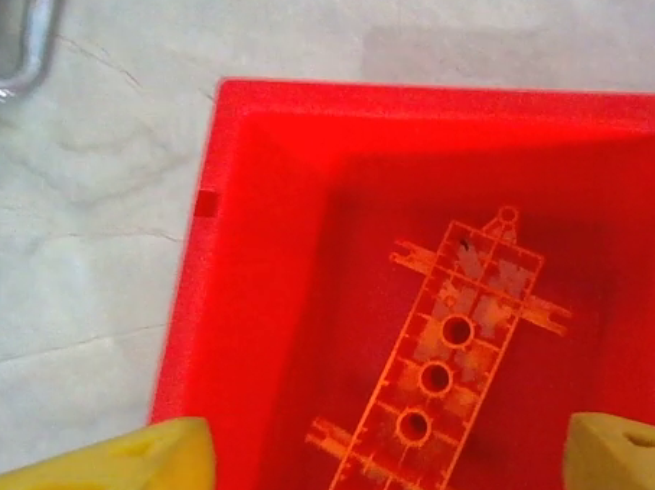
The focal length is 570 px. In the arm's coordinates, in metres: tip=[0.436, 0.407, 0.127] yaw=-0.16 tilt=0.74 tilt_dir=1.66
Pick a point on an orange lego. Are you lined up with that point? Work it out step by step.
Orange lego: at (443, 384)
Where the gripper would land if lowered vertically: (448, 416)
Error right in the image ≈ -0.001 m
Error up in the image ≈ 0.010 m
Image right, in the arm's axes = (cos(yaw), sin(yaw)) = (cos(-0.16), sin(-0.16)) = (0.987, -0.159)
Image up, in the arm's axes = (-sin(yaw), cos(yaw)) = (0.159, 0.987)
Move = error right · image right + error up · image up = -0.001 · (0.987, -0.159) + 0.010 · (0.159, 0.987) = (0.001, 0.010) m
Target = tip + move = (0.436, 0.407) + (0.001, 0.010) = (0.437, 0.417) m
Length of the move = √(0.001² + 0.010²) = 0.010 m
Lined up (within 0.02 m)? 0.010 < 0.02, so yes
